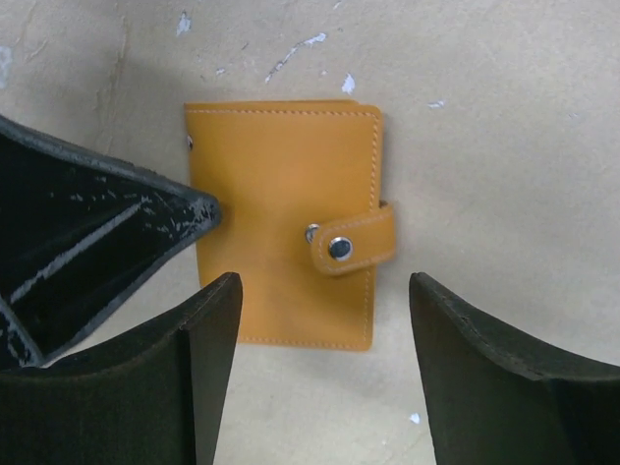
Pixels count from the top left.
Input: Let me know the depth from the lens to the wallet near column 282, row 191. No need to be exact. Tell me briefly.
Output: About 174 mm from the camera.
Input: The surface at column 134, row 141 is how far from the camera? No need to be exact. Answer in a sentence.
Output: I'd estimate 191 mm.
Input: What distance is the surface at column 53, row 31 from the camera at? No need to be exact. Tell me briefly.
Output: Roughly 182 mm from the viewpoint.
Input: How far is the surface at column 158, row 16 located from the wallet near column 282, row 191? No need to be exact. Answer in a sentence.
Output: They're about 87 mm apart.
